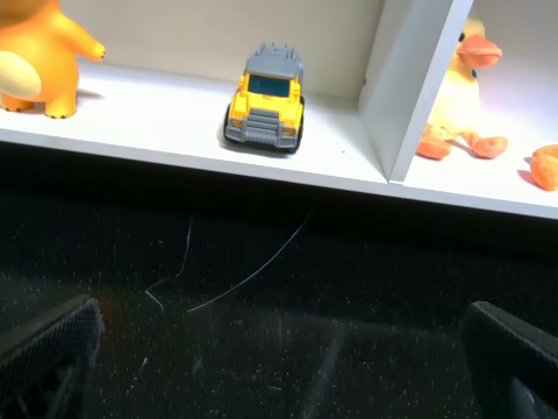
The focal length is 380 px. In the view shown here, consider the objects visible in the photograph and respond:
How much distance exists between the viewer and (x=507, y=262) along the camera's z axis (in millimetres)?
412

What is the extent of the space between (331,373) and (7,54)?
33.6cm

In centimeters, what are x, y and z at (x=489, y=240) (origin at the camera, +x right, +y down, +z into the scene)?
(23.9, 3.5, 44.0)

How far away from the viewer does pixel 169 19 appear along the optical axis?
42.4 cm

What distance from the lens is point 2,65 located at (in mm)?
275

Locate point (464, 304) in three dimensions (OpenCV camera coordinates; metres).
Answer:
(0.165, 0.085, 0.344)

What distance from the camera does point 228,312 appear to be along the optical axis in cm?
29.0

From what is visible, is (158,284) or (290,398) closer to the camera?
(290,398)

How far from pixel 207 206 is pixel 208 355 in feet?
0.597

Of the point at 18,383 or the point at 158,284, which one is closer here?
the point at 18,383

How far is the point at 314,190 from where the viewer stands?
1.497 feet

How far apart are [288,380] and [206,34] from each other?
0.376 metres

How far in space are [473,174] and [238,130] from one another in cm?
21.4

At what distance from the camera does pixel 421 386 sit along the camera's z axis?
0.266 meters

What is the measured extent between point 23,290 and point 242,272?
170mm

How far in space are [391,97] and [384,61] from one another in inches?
2.39

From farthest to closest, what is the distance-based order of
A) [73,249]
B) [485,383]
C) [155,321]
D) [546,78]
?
[546,78], [73,249], [155,321], [485,383]

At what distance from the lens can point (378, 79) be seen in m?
0.392

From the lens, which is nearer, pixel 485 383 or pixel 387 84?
pixel 485 383

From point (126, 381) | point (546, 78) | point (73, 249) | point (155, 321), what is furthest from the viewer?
point (546, 78)

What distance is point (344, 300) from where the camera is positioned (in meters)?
0.322

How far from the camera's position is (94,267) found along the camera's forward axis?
0.304 metres

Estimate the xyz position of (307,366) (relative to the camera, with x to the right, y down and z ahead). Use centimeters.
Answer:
(2.0, 10.9, 26.3)
